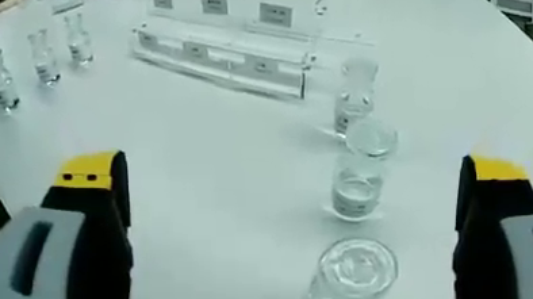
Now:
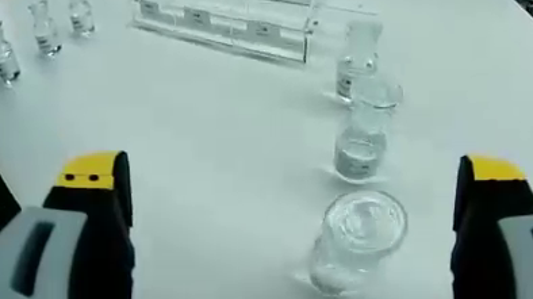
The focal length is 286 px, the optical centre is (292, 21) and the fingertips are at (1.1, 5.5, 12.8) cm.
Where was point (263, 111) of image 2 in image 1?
[260, 148]
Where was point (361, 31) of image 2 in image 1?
[358, 71]
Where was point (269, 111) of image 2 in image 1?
[267, 148]
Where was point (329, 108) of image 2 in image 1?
[326, 145]
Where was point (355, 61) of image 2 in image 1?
[352, 98]
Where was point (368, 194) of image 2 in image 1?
[362, 241]
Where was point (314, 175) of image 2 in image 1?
[310, 213]
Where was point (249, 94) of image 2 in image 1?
[247, 130]
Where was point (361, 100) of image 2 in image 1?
[356, 147]
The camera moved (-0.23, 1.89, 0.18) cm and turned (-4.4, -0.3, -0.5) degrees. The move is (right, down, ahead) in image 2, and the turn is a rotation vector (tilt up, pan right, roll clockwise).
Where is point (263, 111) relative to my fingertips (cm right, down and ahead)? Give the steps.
In image 1: (260, 148)
Lens distortion: too large to triangulate
Depth ≈ 30.0 cm
Right of the camera ≈ -3.2 cm
Down from the camera ≈ 9.9 cm
Offset = (right, down, depth) − fingertips = (-3.2, 9.9, 30.0) − (1.1, 5.5, 12.8) = (-4.3, 4.4, 17.2) cm
Between the fingers? no
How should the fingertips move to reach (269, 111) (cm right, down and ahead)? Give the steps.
In image 1: (267, 148)
Lens distortion: too large to triangulate
Depth ≈ 30.1 cm
Right of the camera ≈ -2.5 cm
Down from the camera ≈ 9.9 cm
Offset = (right, down, depth) − fingertips = (-2.5, 9.9, 30.1) − (1.1, 5.5, 12.8) = (-3.6, 4.4, 17.3) cm
Between the fingers? no
